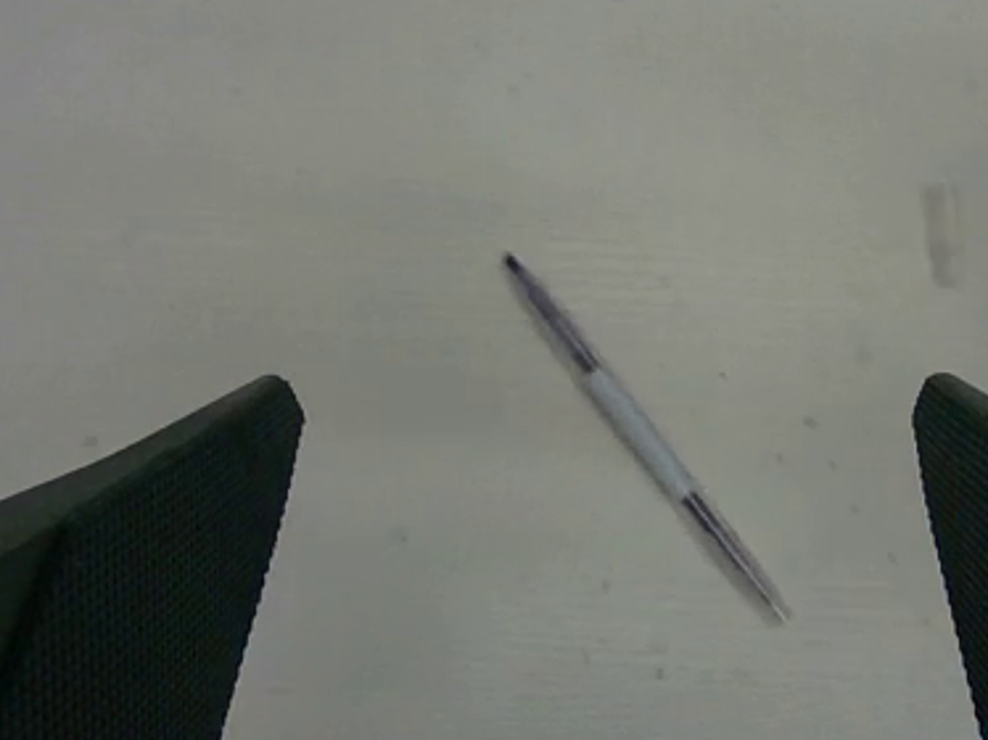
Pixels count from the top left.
Input: Fingertips: closer than 40 centimeters to the thin grey pen? Yes or no?
Output: Yes
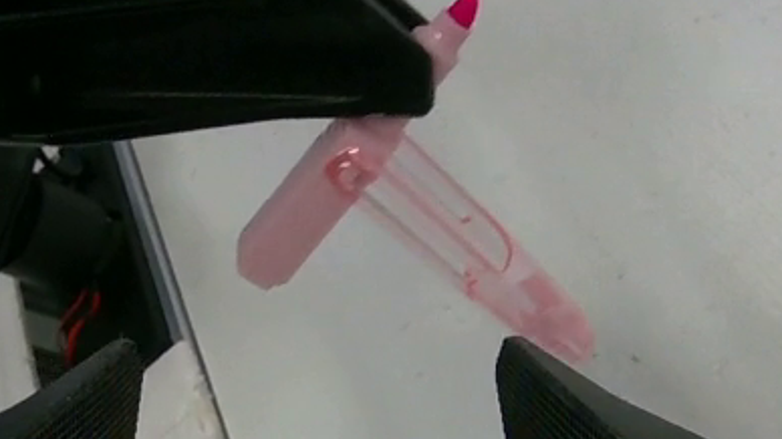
Input: Fingertips: closer than 4.2 centimeters to the marker at 307,218? Yes or no?
Output: Yes
